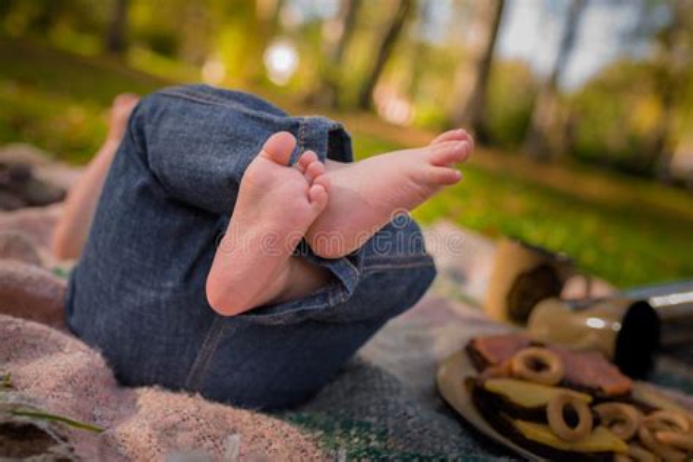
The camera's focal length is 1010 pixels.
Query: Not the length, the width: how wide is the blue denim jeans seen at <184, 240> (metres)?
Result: 0.220 metres
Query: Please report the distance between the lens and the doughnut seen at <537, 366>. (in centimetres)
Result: 80.9 centimetres
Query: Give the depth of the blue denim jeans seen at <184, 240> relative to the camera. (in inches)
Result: 26.4 inches
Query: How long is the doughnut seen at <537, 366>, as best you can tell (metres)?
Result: 0.043 metres
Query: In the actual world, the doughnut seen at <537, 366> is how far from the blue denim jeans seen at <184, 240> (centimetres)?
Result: 31.2 centimetres
